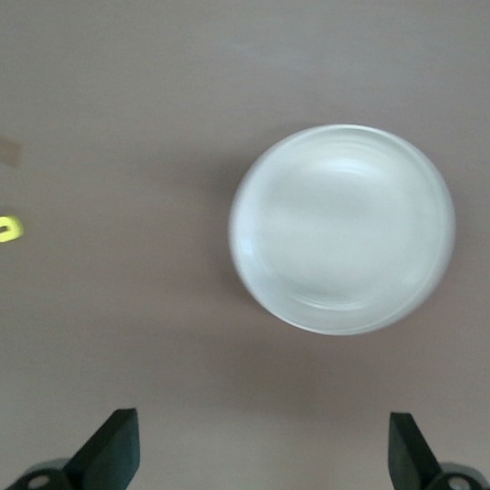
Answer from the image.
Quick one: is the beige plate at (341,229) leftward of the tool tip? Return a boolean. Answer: False
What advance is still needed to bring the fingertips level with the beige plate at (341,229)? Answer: Around 250mm
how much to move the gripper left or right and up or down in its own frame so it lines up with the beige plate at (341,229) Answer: Right 57mm, up 66mm
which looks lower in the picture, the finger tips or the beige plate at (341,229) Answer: The finger tips
